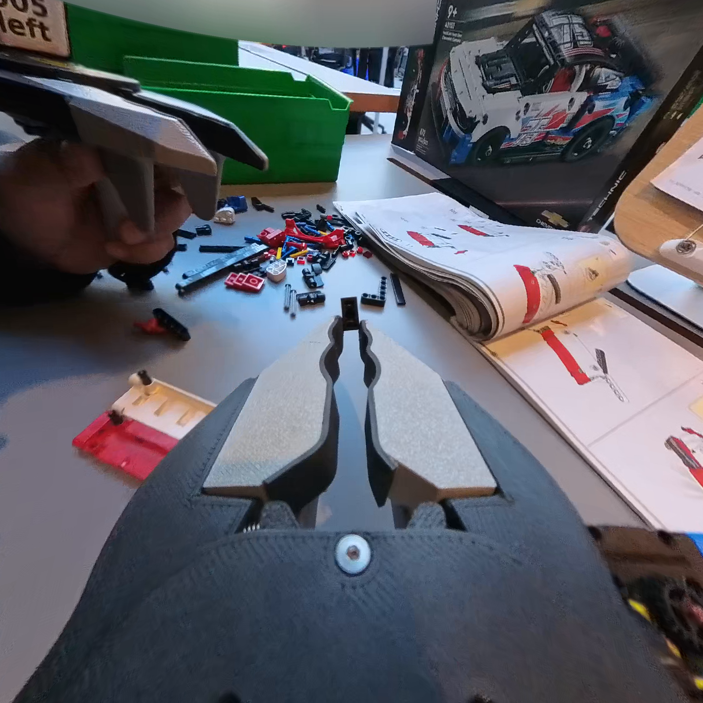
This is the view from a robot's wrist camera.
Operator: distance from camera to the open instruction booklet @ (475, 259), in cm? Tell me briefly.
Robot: The open instruction booklet @ (475, 259) is at a depth of 26.8 centimeters.
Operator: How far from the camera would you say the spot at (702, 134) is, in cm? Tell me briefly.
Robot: The spot at (702, 134) lies at roughly 26.4 centimeters from the camera.
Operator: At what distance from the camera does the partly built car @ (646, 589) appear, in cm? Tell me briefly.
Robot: The distance from the camera to the partly built car @ (646, 589) is 10.8 centimeters.
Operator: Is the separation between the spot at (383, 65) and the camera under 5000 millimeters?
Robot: Yes
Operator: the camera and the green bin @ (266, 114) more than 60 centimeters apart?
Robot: No
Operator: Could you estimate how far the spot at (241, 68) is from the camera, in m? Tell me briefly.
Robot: The depth of the spot at (241, 68) is 0.473 meters.
